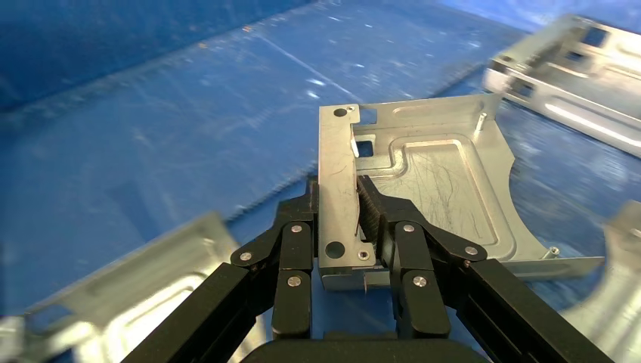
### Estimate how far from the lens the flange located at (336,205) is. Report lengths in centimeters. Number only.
15.7

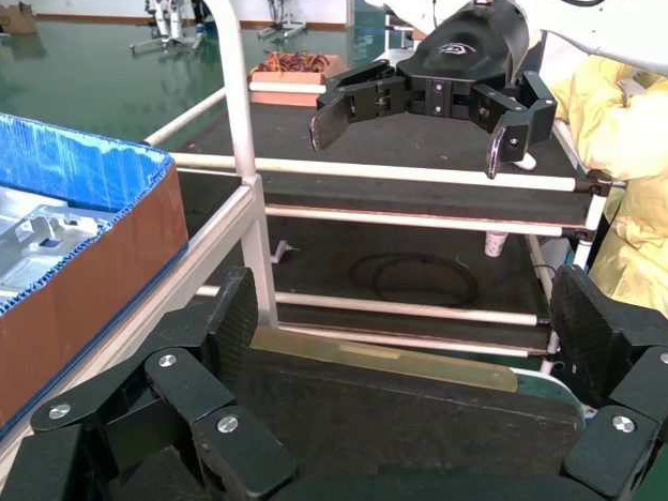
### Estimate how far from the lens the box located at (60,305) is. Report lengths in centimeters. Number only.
29.1

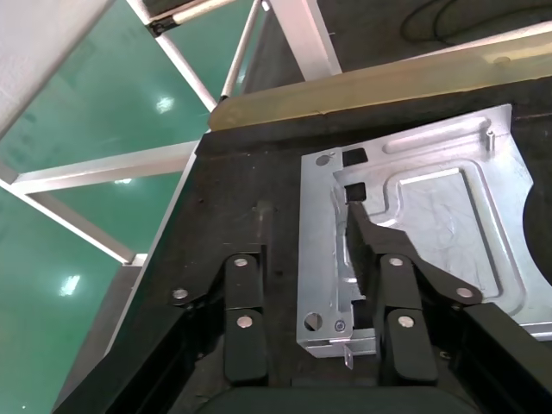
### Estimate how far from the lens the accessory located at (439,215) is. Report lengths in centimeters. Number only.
18.6

